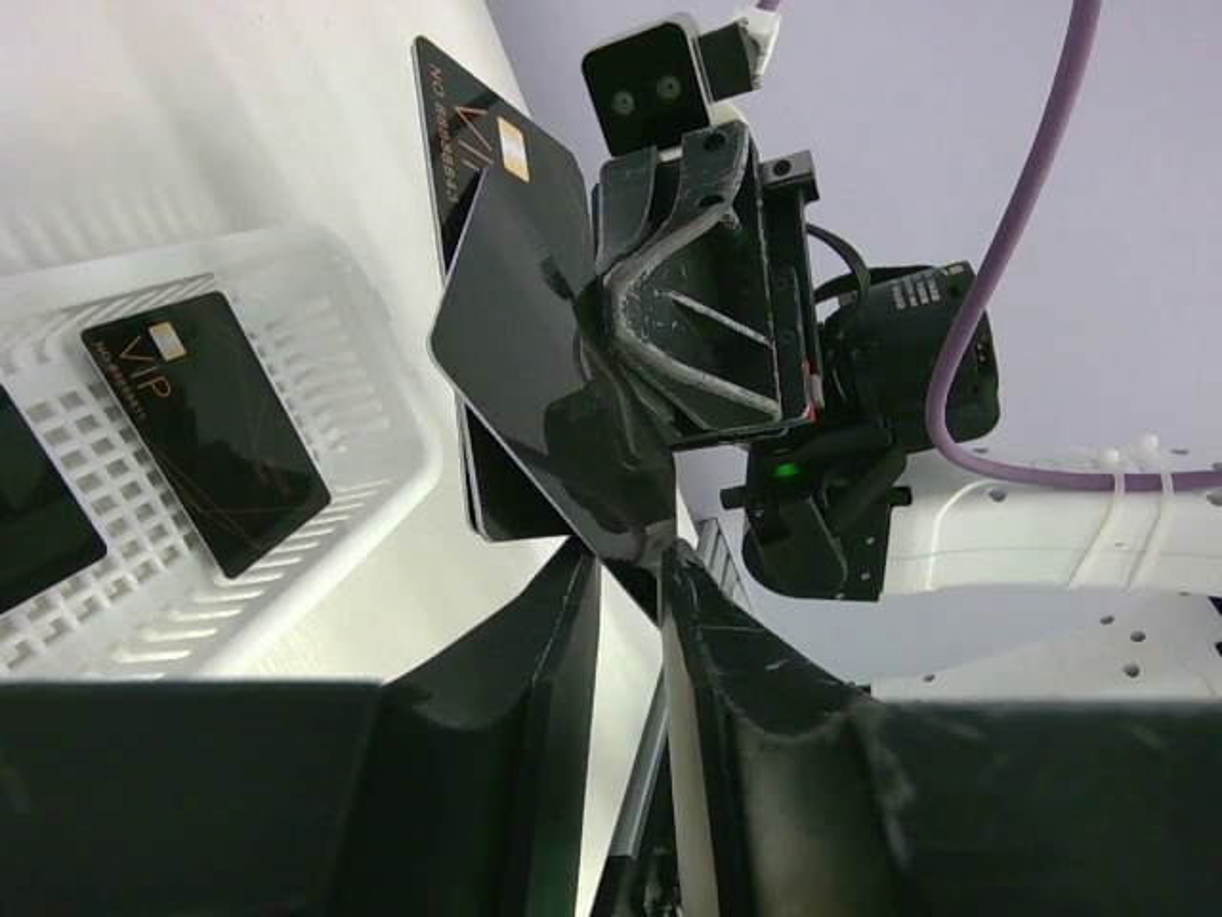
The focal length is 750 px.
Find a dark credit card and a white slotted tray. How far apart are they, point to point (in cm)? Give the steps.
Dark credit card: pixel (184, 373), depth: about 23.9 cm
White slotted tray: pixel (149, 612), depth: about 21.6 cm
Offset in the image plane: about 7.3 cm
Depth offset = 23.9 - 21.6 = 2.3 cm
Straight-line distance = sqrt(offset in the image plane^2 + depth offset^2) = sqrt(7.3^2 + 2.3^2) = 7.7 cm
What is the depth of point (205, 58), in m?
0.290
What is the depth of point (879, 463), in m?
0.325
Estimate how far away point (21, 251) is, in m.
0.209
